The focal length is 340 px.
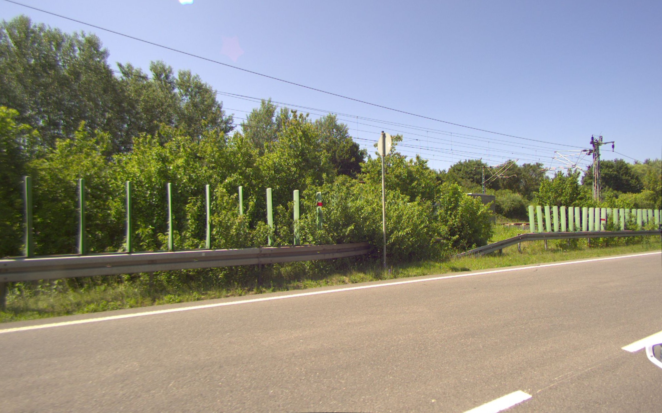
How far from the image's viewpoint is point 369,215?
888 cm

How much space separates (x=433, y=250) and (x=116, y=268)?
947 cm

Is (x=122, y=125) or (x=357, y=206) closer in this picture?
(x=357, y=206)

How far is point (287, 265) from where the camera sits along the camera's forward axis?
7681 millimetres

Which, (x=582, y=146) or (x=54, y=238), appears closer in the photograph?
(x=54, y=238)

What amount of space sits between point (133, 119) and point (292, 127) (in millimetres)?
33537

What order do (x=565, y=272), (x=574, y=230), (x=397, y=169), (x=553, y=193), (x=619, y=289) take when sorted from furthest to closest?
(x=553, y=193)
(x=574, y=230)
(x=397, y=169)
(x=565, y=272)
(x=619, y=289)

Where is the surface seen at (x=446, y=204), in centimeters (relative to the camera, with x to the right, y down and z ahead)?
(450, -18, 1351)

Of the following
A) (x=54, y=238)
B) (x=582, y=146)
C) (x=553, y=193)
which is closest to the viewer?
(x=54, y=238)

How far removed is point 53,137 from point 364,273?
801 cm

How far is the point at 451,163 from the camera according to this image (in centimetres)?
6522

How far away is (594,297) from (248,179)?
27.1 ft

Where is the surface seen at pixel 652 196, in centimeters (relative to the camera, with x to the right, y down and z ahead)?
(2527, -100, 2690)

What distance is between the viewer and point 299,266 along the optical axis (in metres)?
7.71

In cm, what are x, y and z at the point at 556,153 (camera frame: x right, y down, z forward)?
(2478, -592, 3768)

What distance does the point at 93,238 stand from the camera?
7.84 metres

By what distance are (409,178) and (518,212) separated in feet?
159

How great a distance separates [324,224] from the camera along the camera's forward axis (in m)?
8.69

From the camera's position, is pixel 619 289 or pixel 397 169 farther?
pixel 397 169

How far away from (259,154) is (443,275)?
19.5 feet

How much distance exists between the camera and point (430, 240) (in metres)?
11.0

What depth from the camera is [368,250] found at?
9.64 m

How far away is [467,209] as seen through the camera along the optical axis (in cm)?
1426
